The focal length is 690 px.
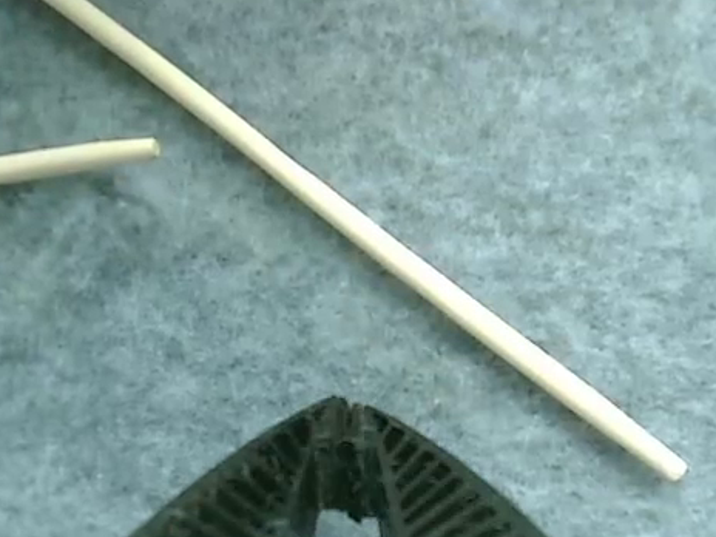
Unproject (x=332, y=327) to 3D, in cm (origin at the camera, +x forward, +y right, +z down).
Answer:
(14.3, -0.5, 1.2)

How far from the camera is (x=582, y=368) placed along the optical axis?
0.449 ft

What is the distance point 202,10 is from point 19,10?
1.66 inches

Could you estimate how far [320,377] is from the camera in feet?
0.462

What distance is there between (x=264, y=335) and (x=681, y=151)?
9.5cm

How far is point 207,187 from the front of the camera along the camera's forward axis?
0.496 ft

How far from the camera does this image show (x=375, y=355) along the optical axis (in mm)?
141

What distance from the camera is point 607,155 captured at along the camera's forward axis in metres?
0.144

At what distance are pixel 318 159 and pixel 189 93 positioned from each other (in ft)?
0.101

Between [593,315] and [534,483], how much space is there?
3.5cm

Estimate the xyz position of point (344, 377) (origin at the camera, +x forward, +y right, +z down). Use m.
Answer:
(0.140, -0.003, 0.022)

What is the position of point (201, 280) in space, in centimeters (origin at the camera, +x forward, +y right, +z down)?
(14.7, -3.3, 0.2)

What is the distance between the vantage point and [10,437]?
0.144m

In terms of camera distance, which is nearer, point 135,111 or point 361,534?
point 361,534

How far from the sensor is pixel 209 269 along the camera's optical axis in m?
0.148

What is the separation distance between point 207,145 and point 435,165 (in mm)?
49

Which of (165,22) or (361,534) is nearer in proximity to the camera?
(361,534)

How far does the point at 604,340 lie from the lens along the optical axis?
0.451 feet

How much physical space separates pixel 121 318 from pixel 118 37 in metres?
0.061

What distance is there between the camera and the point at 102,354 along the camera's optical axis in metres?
0.146
